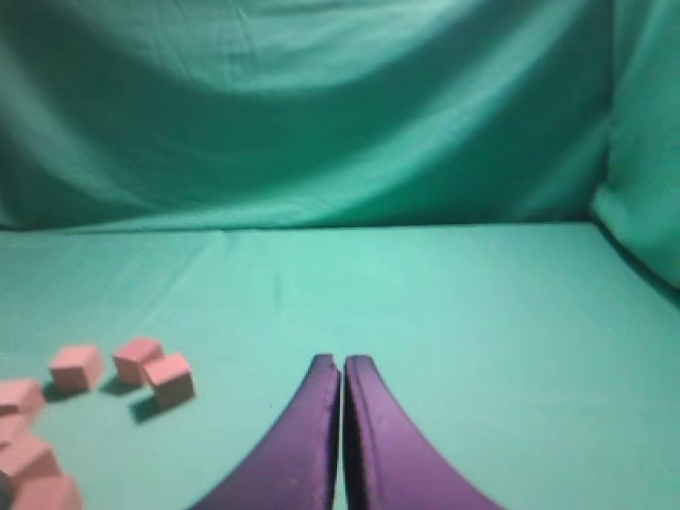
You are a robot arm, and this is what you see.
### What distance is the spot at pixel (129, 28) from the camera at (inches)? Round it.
Around 29 inches

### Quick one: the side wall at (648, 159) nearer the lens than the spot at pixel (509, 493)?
No

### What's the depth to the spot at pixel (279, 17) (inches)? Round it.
Around 28 inches

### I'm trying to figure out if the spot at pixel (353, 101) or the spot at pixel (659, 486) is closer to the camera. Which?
The spot at pixel (659, 486)

